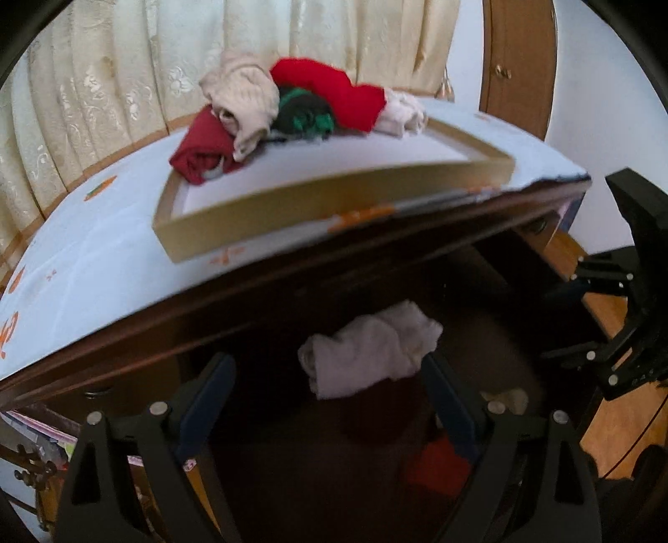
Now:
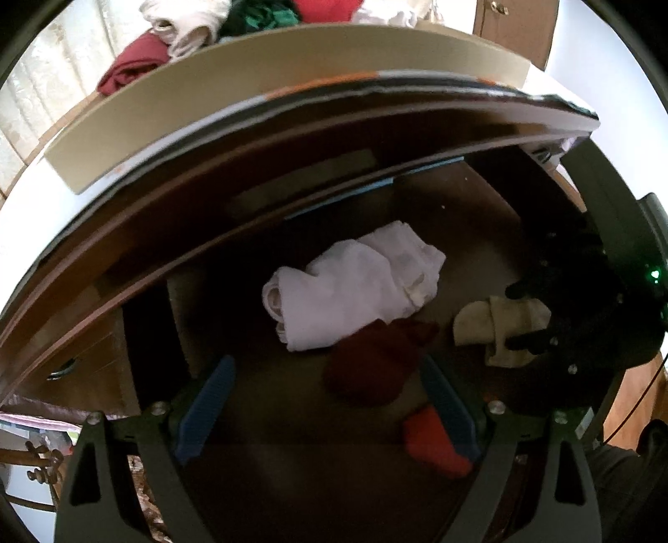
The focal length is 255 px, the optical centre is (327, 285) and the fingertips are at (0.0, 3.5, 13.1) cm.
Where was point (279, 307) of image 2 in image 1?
[312, 364]
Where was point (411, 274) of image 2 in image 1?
[413, 343]
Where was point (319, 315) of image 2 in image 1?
[343, 372]
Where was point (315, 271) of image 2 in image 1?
[340, 339]
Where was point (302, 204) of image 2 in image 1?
[334, 289]
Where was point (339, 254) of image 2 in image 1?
[359, 326]
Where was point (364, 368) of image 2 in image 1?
[375, 413]
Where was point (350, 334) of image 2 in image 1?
[365, 388]
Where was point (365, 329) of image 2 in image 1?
[377, 384]
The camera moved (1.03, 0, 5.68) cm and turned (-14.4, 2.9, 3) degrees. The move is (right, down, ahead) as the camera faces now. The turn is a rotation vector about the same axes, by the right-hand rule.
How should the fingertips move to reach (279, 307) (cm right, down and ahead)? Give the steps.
Same point in image 1: (312, 364)
Lens distortion: small
Without the rotation = (312, 364) rotated by (14.4, -2.9, -3) degrees = (302, 299)
Disparity in x = 302 − 279 = 23 px
Pixels from centre = 302 − 327 = -25 px
Depth = (focal length × move right − pixels from centre × move ahead) / disparity = (255 × 1.03 − (-25) × 5.68) / 23 = (262.65 − (-142)) / 23 = 404.65 / 23 = 17.6 cm
Right of the camera = (x − centre x) × depth / focal length = (279 − 327) × 17.6 / 255 = -3.3 cm
Down from the camera = (y − centre y) × depth / focal length = (307 − 285) × 17.6 / 255 = 1.5 cm
From the fingertips = (right, down, depth) − fingertips = (-3.3, 1.5, 17.6) − (0.0, 3.5, 13.1) = (-3.3, -2.0, 4.5) cm
Would closing now pinch that exact spot? no
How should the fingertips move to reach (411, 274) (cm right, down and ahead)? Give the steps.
Same point in image 1: (413, 343)
Lens distortion: too large to triangulate
Depth ≈ 18.3 cm
Right of the camera ≈ 6.2 cm
Down from the camera ≈ -0.8 cm
From the fingertips = (right, down, depth) − fingertips = (6.2, -0.8, 18.3) − (0.0, 3.5, 13.1) = (6.2, -4.3, 5.2) cm
Would closing now pinch that exact spot? no
